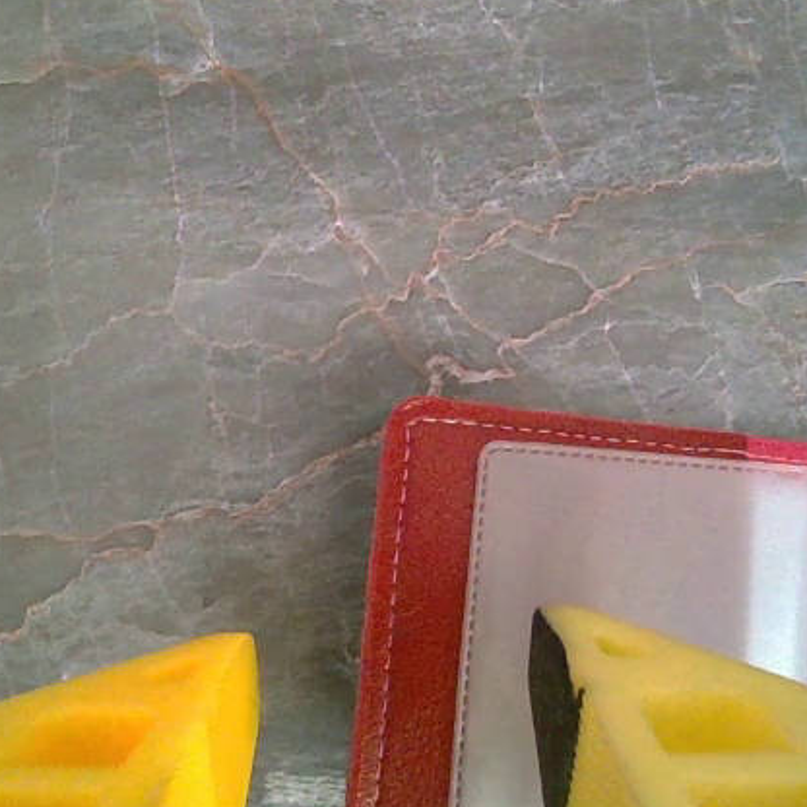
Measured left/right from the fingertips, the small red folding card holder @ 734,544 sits 54 mm to the right.
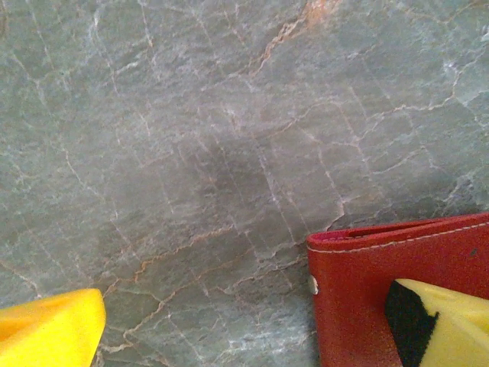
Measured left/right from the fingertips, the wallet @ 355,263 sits 35 mm to the right.
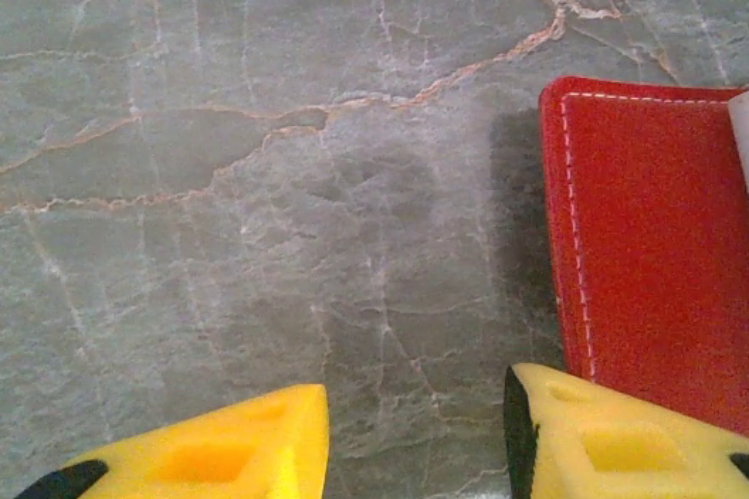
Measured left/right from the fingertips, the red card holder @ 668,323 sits 49 mm to the right.
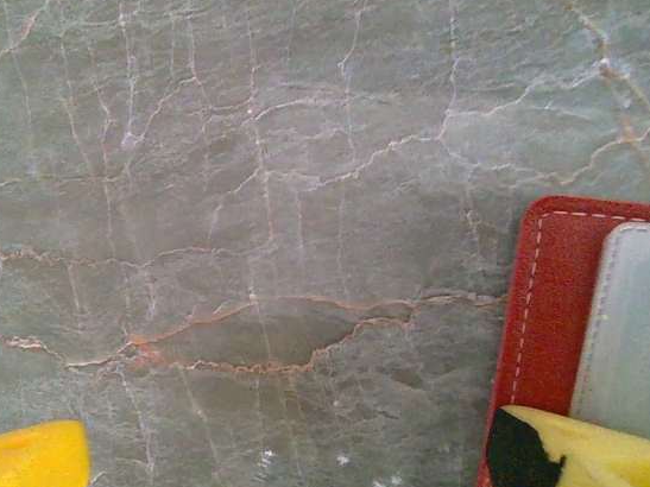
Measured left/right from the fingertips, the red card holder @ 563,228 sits 52 mm to the right.
